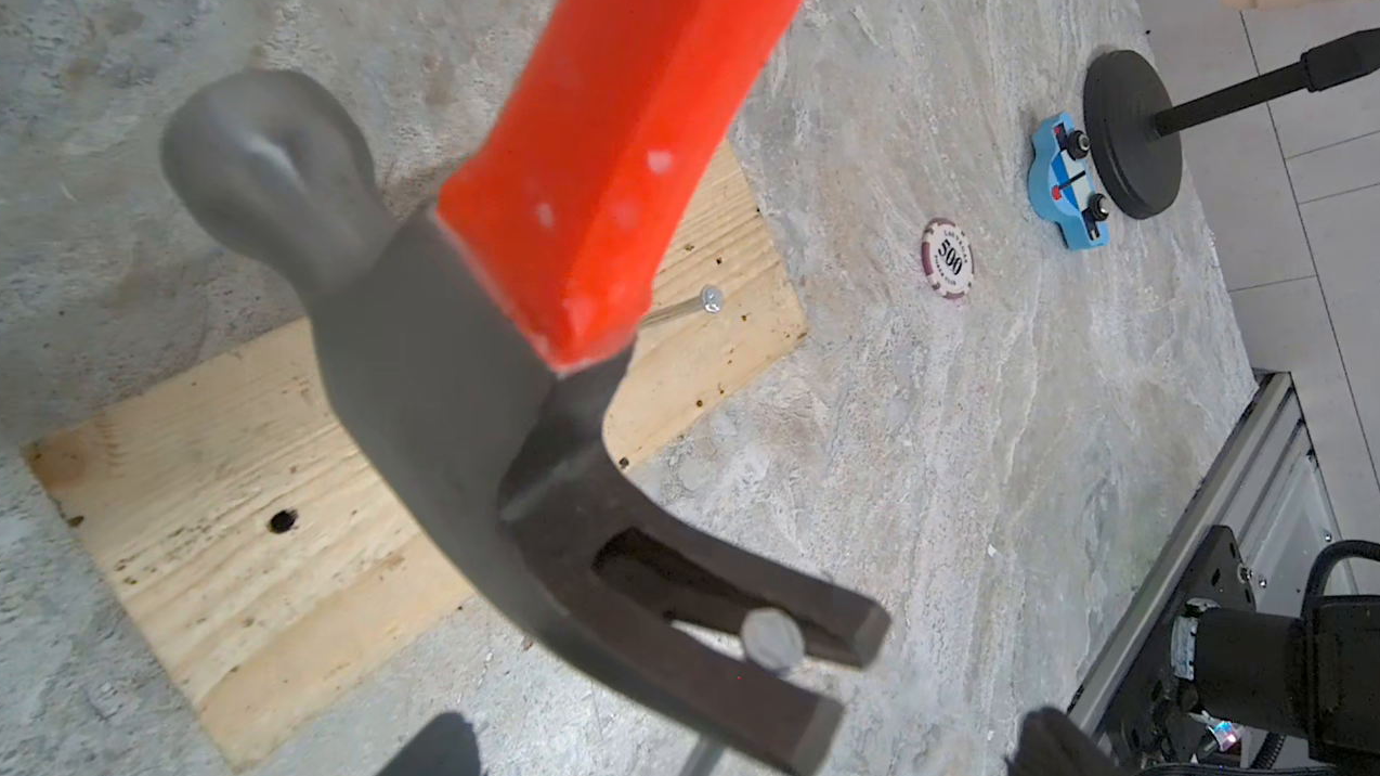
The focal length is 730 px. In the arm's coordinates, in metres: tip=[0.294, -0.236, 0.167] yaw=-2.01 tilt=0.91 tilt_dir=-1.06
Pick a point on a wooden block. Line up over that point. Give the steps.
Wooden block: pixel (264, 557)
Where the gripper would land: (440, 607)
Error right in the picture ≈ -0.049 m
Error up in the picture ≈ 0.017 m
Picture right, in the arm's axes = (cos(yaw), sin(yaw)) = (cos(-2.01), sin(-2.01)) = (-0.425, -0.905)
Picture up, in the arm's axes = (-sin(yaw), cos(yaw)) = (0.905, -0.425)
Move = error right * picture right + error up * picture up = -0.049 * (-0.425, -0.905) + 0.017 * (0.905, -0.425) = (0.036, 0.037) m
New position = tip + move = (0.294, -0.236) + (0.036, 0.037) = (0.330, -0.199) m
Length of the move = sqrt(0.036^2 + 0.037^2) = 0.052 m
Lined up already (within 0.02 m)? 0.052 >= 0.02, so no
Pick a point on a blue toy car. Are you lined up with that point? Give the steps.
Blue toy car: pixel (1066, 196)
Where the gripper would land: (440, 607)
Error right in the picture ≈ 0.330 m
Error up in the picture ≈ 0.191 m
Picture right, in the arm's axes = (cos(yaw), sin(yaw)) = (cos(-2.01), sin(-2.01)) = (-0.425, -0.905)
Picture up, in the arm's axes = (-sin(yaw), cos(yaw)) = (0.905, -0.425)
Move = error right * picture right + error up * picture up = 0.330 * (-0.425, -0.905) + 0.191 * (0.905, -0.425) = (0.033, -0.380) m
New position = tip + move = (0.294, -0.236) + (0.033, -0.380) = (0.327, -0.616) m
Length of the move = sqrt(0.033^2 + (-0.380)^2) = 0.381 m
Lined up (within 0.02 m)? 0.381 >= 0.02, so no
